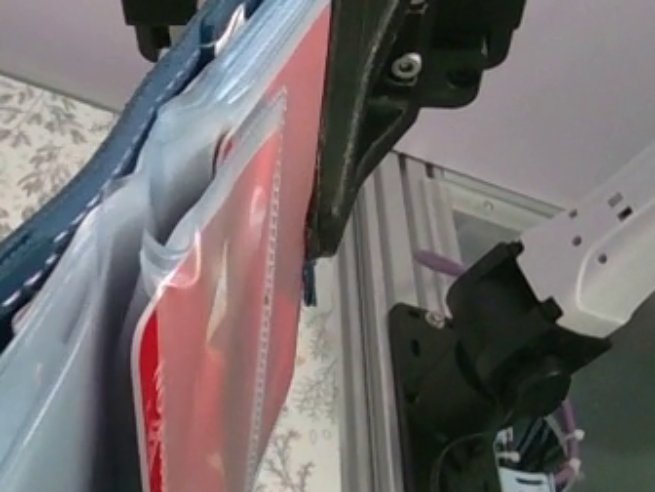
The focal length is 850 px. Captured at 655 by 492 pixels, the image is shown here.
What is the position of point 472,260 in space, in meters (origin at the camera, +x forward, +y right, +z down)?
(0.803, 0.124, 0.014)

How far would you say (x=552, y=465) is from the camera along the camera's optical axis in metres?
0.656

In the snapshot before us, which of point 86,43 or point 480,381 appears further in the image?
point 86,43

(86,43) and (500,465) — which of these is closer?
(500,465)

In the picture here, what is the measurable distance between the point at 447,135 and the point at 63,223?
0.801 metres

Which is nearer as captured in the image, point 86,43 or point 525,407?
point 525,407

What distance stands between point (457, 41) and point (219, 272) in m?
0.145

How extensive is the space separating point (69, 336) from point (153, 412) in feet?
0.049

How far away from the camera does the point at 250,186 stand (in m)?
0.108

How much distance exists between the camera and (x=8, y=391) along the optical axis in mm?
71

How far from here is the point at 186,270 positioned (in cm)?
9.0

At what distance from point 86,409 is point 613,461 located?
0.675m

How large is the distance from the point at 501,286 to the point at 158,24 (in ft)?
1.242

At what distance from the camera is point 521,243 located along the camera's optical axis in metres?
0.551

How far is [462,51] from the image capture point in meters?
0.226

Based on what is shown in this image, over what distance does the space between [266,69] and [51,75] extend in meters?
0.729

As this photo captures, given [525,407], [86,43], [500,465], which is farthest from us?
[86,43]

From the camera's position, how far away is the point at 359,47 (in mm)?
174

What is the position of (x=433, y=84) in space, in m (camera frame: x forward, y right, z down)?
(0.232, 0.026, -0.042)

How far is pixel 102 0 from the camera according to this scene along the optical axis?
2.417 feet

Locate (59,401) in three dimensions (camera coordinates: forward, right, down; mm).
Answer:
(77, -26, 15)

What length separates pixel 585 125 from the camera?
2.827 ft

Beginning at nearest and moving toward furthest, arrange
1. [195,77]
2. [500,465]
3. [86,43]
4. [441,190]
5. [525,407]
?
[195,77] < [525,407] < [500,465] < [86,43] < [441,190]
